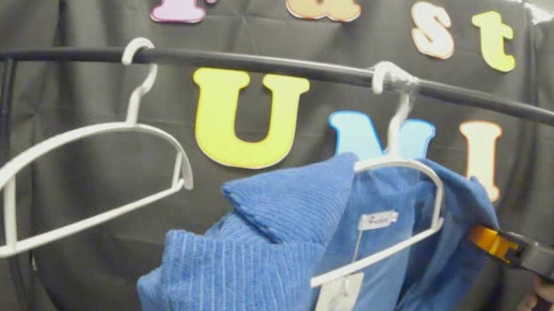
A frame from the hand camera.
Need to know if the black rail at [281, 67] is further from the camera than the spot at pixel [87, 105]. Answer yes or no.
No
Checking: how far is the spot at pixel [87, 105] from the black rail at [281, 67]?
782 millimetres
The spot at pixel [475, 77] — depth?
861 millimetres
